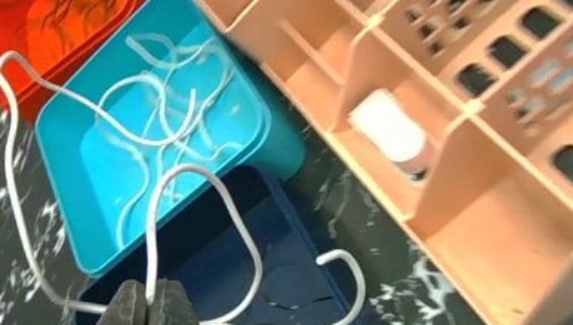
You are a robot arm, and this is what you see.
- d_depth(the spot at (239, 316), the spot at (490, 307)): 3 inches
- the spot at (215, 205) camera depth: 18 inches
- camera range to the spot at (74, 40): 26 inches
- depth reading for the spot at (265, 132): 17 inches
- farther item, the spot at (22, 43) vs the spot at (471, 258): The spot at (22, 43)
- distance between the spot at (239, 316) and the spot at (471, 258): 6 inches
